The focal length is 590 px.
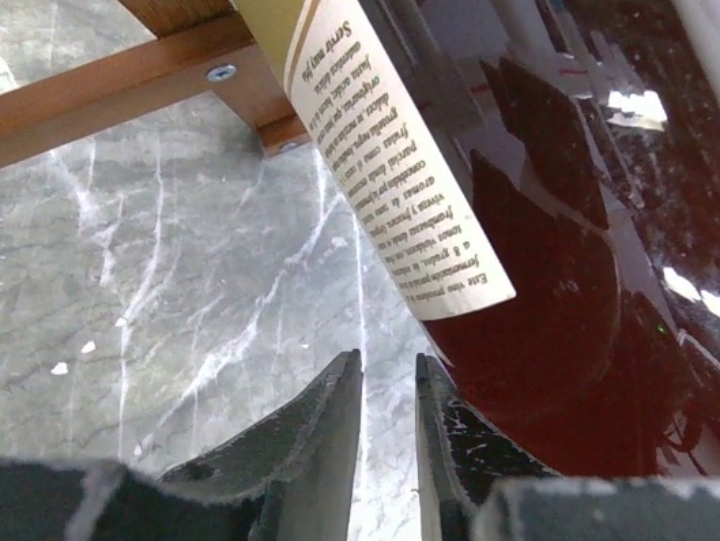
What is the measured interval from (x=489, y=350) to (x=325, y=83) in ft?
0.156

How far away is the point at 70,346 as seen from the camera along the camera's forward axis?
0.192 meters

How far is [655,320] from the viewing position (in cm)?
8.1

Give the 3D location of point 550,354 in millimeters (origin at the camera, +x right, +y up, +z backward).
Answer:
(29, -13, -87)

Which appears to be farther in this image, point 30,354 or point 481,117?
point 30,354

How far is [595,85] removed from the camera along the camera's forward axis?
7.6 centimetres

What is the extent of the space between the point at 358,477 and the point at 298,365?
0.056m

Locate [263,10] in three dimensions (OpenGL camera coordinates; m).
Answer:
(-0.014, 0.039, -0.091)

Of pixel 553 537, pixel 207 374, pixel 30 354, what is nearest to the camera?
pixel 553 537

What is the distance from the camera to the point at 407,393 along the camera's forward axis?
285 millimetres

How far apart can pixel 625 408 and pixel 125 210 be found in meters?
0.185

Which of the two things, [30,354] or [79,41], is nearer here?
[30,354]

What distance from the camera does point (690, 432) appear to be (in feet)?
0.280

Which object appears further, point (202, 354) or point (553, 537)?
point (202, 354)

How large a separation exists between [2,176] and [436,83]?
0.167 metres

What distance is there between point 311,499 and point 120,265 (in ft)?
0.504

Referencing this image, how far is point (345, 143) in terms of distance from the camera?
0.090 metres

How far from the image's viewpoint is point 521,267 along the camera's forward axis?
83 mm

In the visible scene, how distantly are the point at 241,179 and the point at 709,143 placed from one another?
0.671 ft

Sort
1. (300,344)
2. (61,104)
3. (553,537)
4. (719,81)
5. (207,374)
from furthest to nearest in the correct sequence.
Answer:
1. (300,344)
2. (207,374)
3. (61,104)
4. (719,81)
5. (553,537)

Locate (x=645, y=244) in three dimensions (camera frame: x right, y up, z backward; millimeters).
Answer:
(40, 4, -79)

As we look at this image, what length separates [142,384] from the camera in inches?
8.02

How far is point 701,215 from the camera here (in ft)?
0.254
